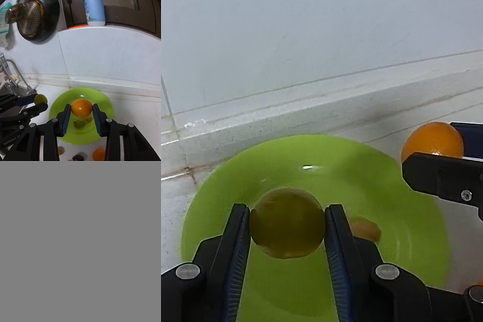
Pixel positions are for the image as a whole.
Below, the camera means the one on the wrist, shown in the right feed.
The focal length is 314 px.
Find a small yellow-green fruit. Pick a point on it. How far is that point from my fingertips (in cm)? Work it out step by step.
Where the fingertips would meet: at (285, 215), depth: about 13.1 cm
Small yellow-green fruit: at (285, 222), depth: about 10.7 cm
Forward = object depth - fingertip depth = 10.7 - 13.1 = -2.4 cm
Right of the fingertips: about 0.0 cm
Down from the fingertips: about -0.4 cm
Straight-line distance = sqrt(forward^2 + right^2 + down^2) = sqrt((-2.4)^2 + 0.0^2 + (-0.4)^2) = 2.4 cm
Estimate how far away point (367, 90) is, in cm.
33.9
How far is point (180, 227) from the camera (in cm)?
26.1
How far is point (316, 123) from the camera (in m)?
0.337
